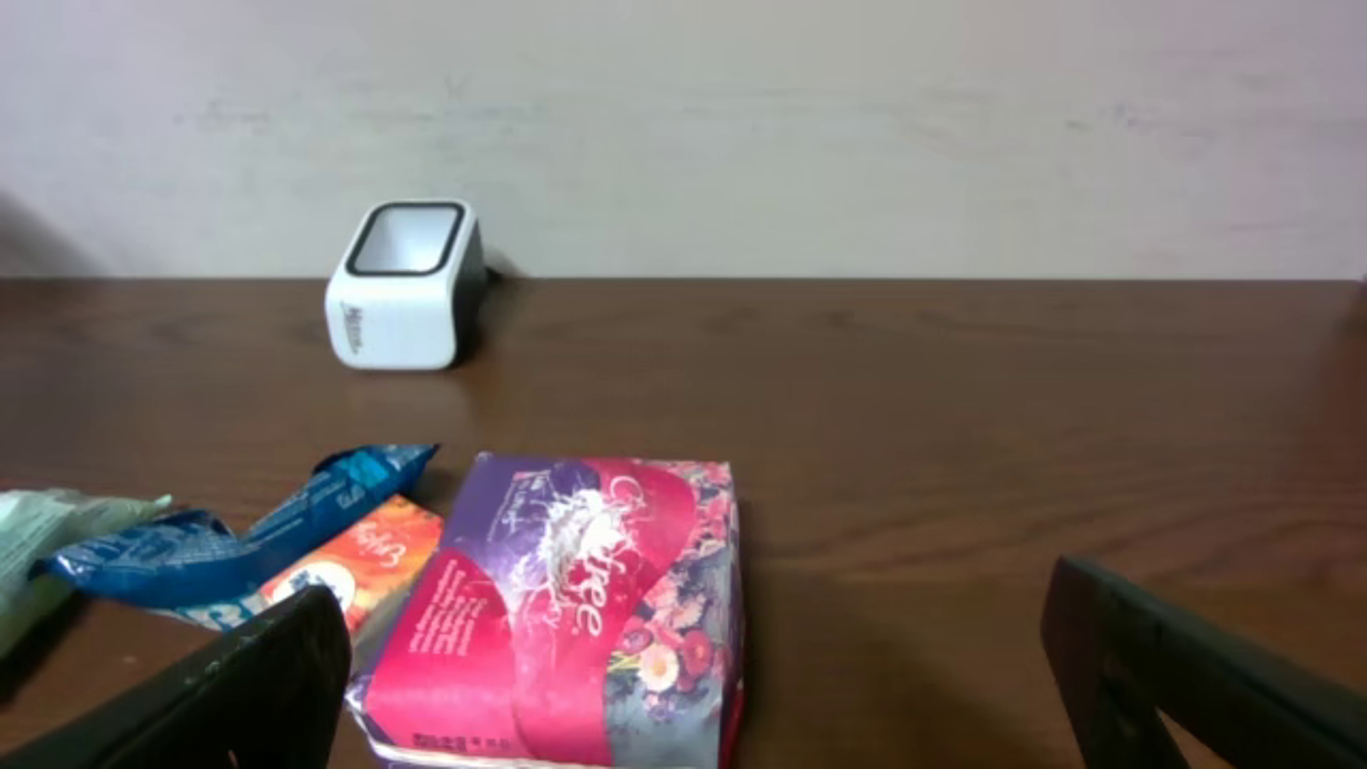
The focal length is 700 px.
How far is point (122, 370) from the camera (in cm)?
49.0
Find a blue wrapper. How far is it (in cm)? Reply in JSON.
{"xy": [174, 562], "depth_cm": 27.3}
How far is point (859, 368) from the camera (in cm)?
47.5
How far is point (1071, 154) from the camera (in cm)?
52.1
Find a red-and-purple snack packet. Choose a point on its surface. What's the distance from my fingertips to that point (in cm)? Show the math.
Where the fingertips would meet: at (675, 636), depth ≈ 9.5 cm
Red-and-purple snack packet: at (558, 661), depth ≈ 21.8 cm
Ahead = object depth − fingertip depth = 21.8 − 9.5 = 12.3 cm
Right of the fingertips ≈ -3.7 cm
Down from the fingertips ≈ 5.3 cm
Total distance = √(ahead² + right² + down²) = √(12.3² + (-3.7)² + 5.3²) = 13.9 cm
